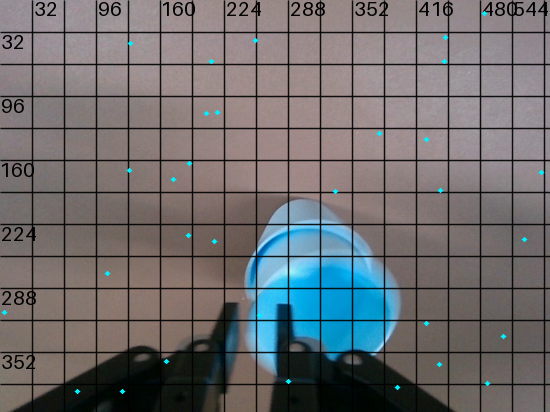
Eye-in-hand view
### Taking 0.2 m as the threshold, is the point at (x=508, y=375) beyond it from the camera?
Yes

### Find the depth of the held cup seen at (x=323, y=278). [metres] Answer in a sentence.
From the viewpoint of this photo, the held cup seen at (x=323, y=278) is 0.186 m away.

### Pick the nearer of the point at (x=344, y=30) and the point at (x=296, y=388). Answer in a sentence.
Between the point at (x=344, y=30) and the point at (x=296, y=388), the one that comes first in depth is the point at (x=296, y=388).

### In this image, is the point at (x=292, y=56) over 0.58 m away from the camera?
No

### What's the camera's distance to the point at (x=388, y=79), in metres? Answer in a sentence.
The point at (x=388, y=79) lies at roughly 0.236 m from the camera.

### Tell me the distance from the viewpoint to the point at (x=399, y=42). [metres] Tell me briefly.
The point at (x=399, y=42) sits 0.229 m from the camera.

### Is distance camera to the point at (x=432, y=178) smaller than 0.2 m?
No

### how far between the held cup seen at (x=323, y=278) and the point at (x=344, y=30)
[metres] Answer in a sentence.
The segment joining the held cup seen at (x=323, y=278) and the point at (x=344, y=30) has a length of 0.168 m.

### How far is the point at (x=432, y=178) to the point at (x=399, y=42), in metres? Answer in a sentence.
The vector from the point at (x=432, y=178) to the point at (x=399, y=42) has a length of 0.103 m.

